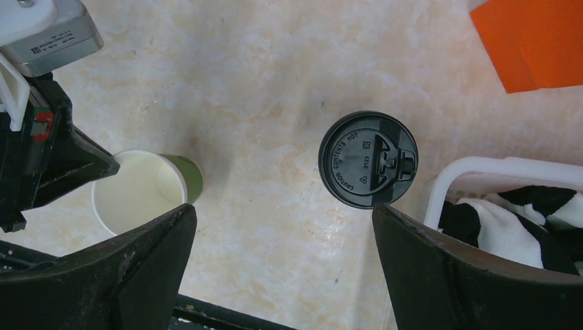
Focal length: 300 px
* **the black lid physical width:** 0.086 m
* **depth reading for the cup seen at <140, 202>:** 0.310 m
